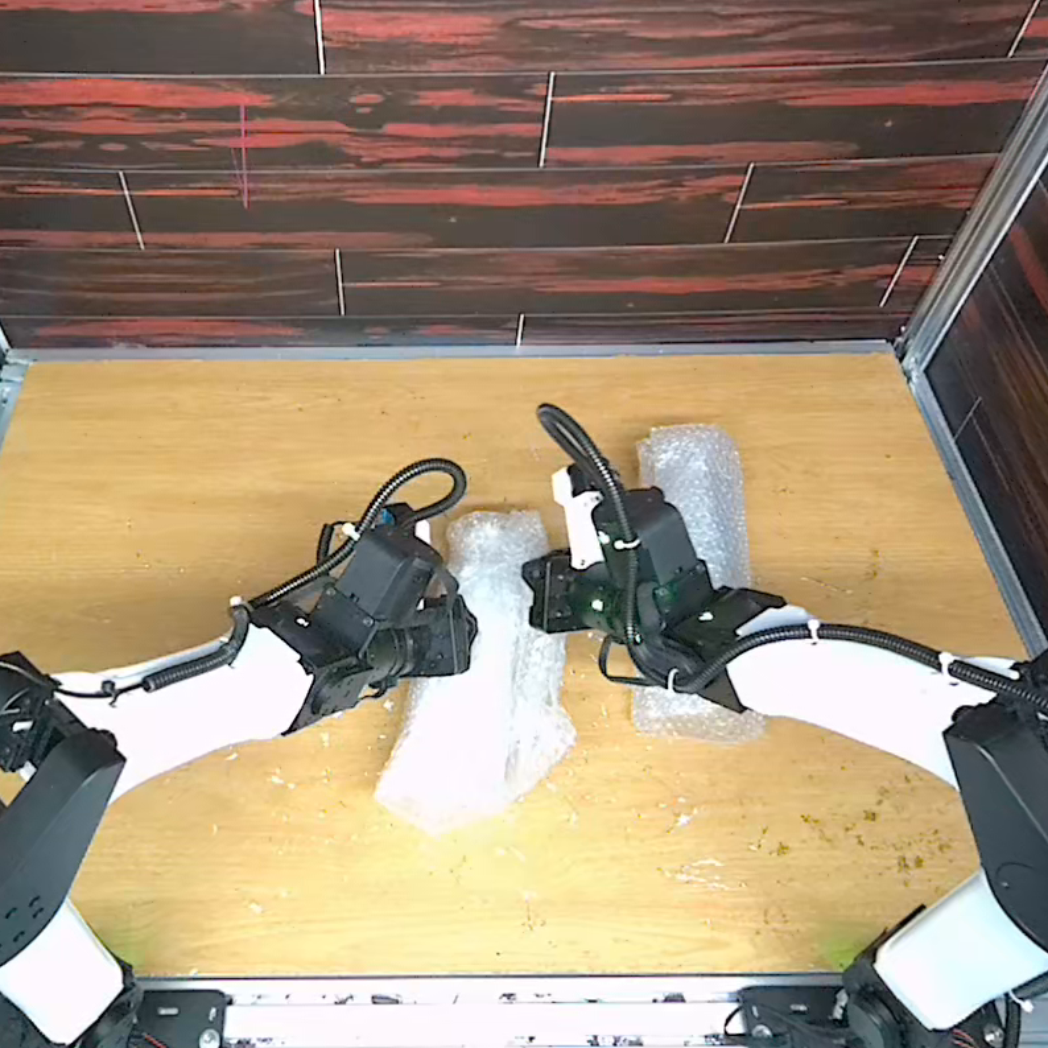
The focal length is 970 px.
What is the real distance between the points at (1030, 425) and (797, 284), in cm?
29.8
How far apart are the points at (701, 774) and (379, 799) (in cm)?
30.0
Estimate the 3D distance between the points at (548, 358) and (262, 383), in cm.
36.4
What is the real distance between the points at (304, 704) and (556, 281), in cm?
69.0
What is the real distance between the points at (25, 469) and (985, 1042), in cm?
104.0
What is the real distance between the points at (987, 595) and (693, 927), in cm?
49.3
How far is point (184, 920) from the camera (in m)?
0.817
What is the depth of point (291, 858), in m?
0.845
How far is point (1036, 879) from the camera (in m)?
0.463
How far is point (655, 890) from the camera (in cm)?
83.1
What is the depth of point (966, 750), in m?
0.467
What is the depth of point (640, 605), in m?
0.710
